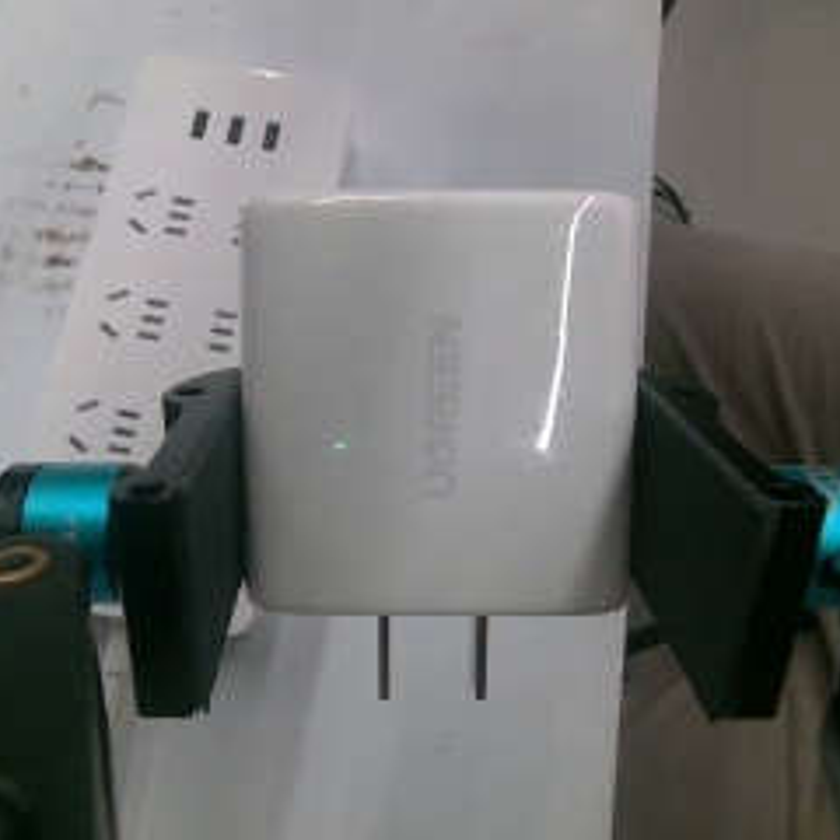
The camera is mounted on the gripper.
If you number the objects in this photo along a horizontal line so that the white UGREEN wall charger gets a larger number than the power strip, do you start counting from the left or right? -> left
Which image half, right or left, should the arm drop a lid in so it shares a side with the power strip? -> left
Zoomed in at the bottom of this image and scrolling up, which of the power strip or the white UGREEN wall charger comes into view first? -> the white UGREEN wall charger
